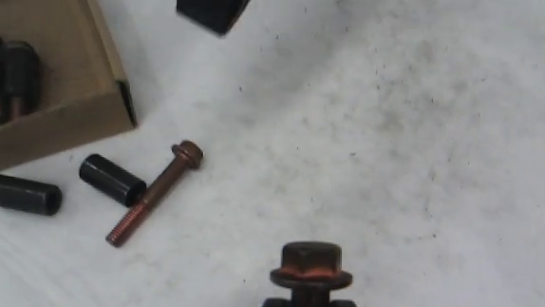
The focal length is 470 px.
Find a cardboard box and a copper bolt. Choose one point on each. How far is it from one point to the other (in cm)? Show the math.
Cardboard box: pixel (85, 108), depth ~ 27.0 cm
Copper bolt: pixel (188, 154), depth ~ 27.8 cm
Offset across the image ~ 6.1 cm
Depth offset = 27.8 - 27.0 = 0.8 cm
Straight-line distance = sqrt(offset across the image**2 + depth offset**2) = sqrt(6.1**2 + 0.8**2) = 6.2 cm
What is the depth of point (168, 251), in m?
0.265
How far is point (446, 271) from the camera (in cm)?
27.1
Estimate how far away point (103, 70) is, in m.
0.321
